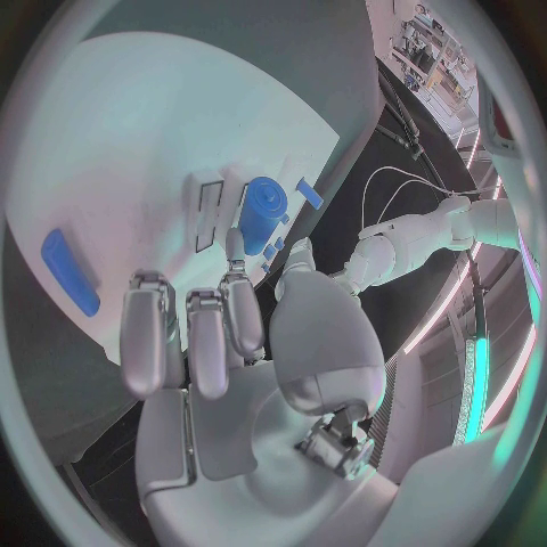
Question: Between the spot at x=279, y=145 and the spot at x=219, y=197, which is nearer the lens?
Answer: The spot at x=219, y=197

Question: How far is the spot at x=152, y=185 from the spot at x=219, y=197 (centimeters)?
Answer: 4.9 cm

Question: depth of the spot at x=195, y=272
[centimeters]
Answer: 16.3 cm

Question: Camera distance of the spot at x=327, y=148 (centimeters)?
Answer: 22.4 cm

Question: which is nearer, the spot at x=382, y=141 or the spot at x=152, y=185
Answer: The spot at x=152, y=185

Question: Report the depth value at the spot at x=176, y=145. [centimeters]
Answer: 6.5 cm

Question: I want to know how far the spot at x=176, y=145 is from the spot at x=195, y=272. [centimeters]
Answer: 11.8 cm

